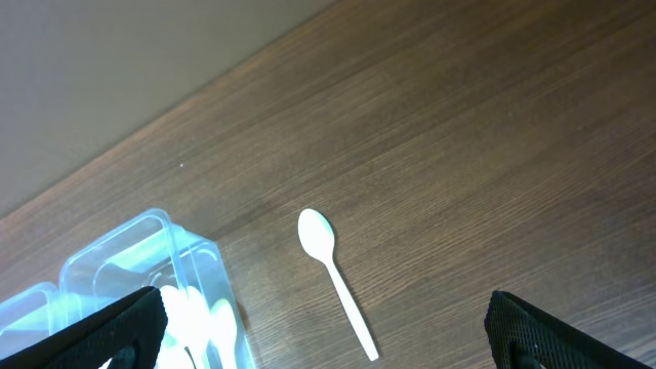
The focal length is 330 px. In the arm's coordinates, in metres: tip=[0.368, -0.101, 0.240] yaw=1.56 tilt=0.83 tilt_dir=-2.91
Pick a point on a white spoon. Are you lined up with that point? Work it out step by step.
White spoon: at (315, 231)
Where the gripper would land if lowered straight down: (392, 310)
Gap right in the image ≈ -0.080 m
Gap up in the image ≈ 0.083 m
Image right, in the arm's axes = (cos(yaw), sin(yaw)) = (cos(1.56), sin(1.56)) = (0.011, 1.000)
Image up, in the arm's axes = (-sin(yaw), cos(yaw)) = (-1.000, 0.011)
Move = gap right × image right + gap up × image up = -0.080 × (0.011, 1.000) + 0.083 × (-1.000, 0.011) = (-0.084, -0.079) m
Target = tip + move = (0.368, -0.101) + (-0.084, -0.079) = (0.284, -0.180) m
Length of the move = √((-0.084)² + (-0.079)²) = 0.115 m
Lined up (within 0.02 m)? 0.115 ≥ 0.02, so no
